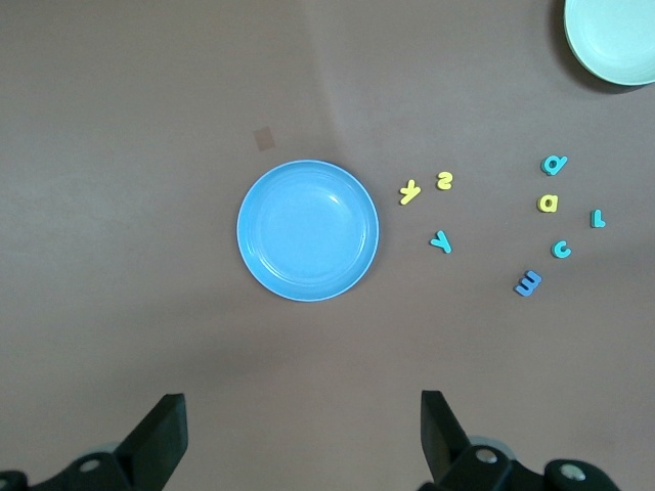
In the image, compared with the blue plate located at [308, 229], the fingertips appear lower.
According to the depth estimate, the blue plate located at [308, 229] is 22.4 in from the camera.
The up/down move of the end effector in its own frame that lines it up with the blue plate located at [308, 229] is 2.2 in up.
